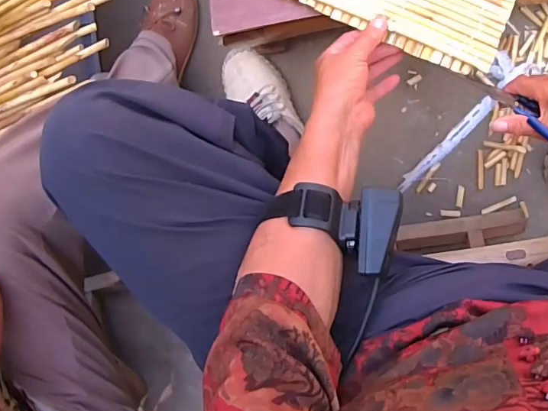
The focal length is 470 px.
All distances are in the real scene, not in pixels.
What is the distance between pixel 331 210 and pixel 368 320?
9.2 centimetres

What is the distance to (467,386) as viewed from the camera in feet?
0.713

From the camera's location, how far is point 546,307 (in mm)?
264

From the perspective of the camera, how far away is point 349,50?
409 millimetres

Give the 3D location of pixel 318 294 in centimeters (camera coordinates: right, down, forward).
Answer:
(2.9, 6.3, 33.2)

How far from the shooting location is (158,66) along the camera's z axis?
0.643 metres

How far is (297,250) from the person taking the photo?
0.337 m

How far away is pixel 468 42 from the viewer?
0.401m

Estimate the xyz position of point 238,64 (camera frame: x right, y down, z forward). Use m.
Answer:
(-0.058, -0.202, 0.671)

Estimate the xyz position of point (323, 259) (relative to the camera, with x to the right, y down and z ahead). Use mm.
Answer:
(35, 40, 346)

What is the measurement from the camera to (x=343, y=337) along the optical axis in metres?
0.370

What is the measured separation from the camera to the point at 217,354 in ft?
0.986

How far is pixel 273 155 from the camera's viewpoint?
0.511 metres

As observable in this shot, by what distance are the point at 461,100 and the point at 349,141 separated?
0.336 meters
